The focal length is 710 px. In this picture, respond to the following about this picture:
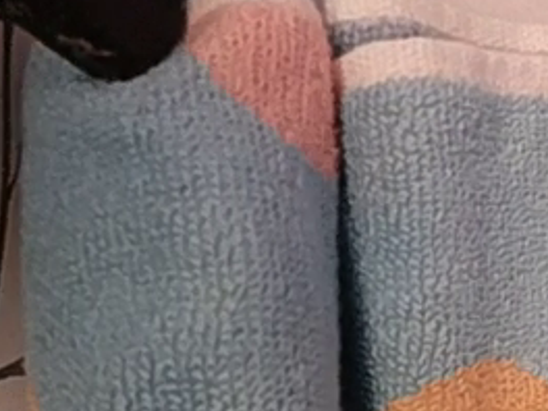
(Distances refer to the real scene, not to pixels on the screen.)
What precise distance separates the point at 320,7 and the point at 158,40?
3.1 centimetres

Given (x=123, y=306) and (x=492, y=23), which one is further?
(x=492, y=23)

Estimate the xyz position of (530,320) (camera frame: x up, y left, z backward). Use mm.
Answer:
(-16, -38, -99)

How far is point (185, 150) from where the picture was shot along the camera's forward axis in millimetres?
81

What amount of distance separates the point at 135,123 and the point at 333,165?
26 mm

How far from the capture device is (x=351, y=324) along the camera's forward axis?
0.305 ft

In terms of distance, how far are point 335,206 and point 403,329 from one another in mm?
19

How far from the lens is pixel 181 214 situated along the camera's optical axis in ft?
0.256

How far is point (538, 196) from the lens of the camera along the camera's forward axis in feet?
0.347

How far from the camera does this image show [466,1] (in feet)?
0.436

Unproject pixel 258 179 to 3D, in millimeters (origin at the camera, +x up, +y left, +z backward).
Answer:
(3, 2, -81)

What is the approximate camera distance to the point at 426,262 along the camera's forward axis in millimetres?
94

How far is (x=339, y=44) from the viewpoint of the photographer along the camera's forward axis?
0.342 ft

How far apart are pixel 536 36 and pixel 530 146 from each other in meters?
0.024

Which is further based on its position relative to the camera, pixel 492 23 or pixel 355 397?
pixel 492 23

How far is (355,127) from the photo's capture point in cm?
9.8

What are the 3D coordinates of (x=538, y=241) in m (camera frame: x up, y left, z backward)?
(-0.005, -0.041, -0.103)

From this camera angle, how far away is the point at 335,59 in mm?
104
